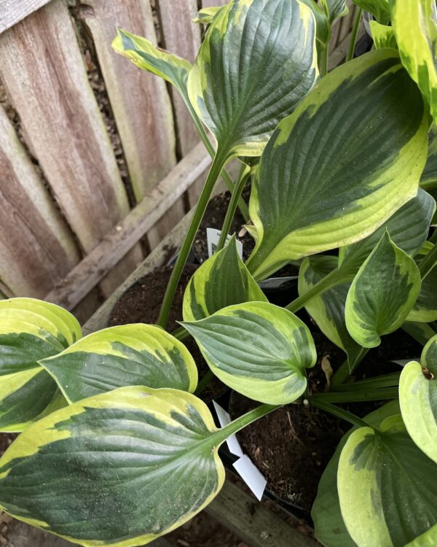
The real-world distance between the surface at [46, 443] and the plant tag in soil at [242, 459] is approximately 244 mm.
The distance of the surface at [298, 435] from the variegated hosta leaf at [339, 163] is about 357 mm.
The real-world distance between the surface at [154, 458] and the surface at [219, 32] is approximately 438 mm.
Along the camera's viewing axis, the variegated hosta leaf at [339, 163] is 674 mm out.
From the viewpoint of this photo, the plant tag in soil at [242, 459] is 791 mm away.
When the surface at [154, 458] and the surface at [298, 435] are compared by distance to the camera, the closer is the surface at [154, 458].
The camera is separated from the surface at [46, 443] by 643 mm.
